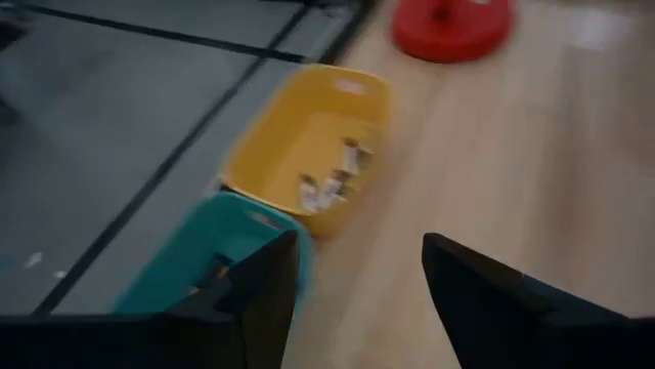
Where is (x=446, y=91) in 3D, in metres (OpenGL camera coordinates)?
(0.125, 0.102, -0.352)

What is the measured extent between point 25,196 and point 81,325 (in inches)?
81.63

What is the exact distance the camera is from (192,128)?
1.610m

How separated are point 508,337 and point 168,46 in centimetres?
244.5

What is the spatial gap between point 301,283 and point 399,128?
188 millimetres

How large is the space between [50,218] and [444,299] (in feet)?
6.091

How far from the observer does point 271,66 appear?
1.782m

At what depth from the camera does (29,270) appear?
131.4cm

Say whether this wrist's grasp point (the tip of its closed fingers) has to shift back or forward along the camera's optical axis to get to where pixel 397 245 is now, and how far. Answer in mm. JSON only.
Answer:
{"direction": "forward", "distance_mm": 158}

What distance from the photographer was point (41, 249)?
1363 mm

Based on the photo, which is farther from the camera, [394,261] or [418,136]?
[418,136]

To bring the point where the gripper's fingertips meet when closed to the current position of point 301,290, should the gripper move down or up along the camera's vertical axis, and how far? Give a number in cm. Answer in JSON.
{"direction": "down", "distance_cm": 5.2}

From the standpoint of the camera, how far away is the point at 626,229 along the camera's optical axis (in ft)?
0.809

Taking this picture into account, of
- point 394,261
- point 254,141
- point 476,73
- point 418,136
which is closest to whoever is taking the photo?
point 394,261

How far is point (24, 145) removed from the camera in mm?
1767

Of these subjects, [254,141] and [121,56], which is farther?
[121,56]

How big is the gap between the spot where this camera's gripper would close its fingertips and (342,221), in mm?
170

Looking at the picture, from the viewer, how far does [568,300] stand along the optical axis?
62mm

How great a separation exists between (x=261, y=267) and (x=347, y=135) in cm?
26.5

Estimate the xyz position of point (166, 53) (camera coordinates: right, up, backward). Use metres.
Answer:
(-1.010, 0.825, -2.031)

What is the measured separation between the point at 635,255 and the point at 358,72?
256mm

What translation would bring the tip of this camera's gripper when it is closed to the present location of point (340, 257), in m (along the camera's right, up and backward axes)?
(-0.002, -0.038, -0.160)

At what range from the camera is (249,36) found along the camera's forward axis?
198.3cm

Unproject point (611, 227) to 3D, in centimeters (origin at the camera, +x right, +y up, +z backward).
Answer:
(21.4, -3.0, -24.9)

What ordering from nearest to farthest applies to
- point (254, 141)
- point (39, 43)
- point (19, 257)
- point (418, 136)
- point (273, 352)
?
point (273, 352) < point (254, 141) < point (418, 136) < point (19, 257) < point (39, 43)

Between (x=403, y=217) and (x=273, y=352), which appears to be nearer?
(x=273, y=352)

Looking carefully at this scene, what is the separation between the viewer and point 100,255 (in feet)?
4.252
